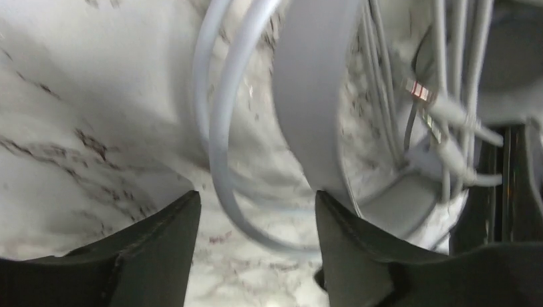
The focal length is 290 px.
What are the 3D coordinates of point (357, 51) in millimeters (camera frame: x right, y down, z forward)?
(51, -61, 171)

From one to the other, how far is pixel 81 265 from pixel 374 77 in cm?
18.2

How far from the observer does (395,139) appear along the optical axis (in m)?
0.226

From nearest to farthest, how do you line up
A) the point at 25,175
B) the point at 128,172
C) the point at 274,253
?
the point at 25,175 < the point at 128,172 < the point at 274,253

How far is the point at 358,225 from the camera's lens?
0.095 meters

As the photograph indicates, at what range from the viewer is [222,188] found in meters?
0.133

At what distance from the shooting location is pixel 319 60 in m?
0.100

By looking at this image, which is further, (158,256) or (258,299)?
(258,299)

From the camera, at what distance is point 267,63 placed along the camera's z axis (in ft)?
0.472

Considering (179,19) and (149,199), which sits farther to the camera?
(149,199)

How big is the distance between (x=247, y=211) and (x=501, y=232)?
5.38 inches

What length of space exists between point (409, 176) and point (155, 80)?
8.57 inches

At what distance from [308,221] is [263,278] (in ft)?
0.175

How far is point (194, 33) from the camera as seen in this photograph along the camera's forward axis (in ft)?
0.398

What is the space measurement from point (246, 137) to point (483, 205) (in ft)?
0.429

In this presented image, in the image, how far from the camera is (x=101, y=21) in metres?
0.104

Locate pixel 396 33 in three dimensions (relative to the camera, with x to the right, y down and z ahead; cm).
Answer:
(7.9, -7.5, 18.2)

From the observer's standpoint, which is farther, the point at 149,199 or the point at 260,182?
the point at 260,182

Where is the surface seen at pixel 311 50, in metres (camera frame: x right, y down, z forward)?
(0.014, -0.036, 0.101)

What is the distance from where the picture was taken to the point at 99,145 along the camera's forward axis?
0.391ft

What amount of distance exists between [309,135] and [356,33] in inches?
3.31

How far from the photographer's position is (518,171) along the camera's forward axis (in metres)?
0.137

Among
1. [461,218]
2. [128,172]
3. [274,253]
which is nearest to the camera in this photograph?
[128,172]
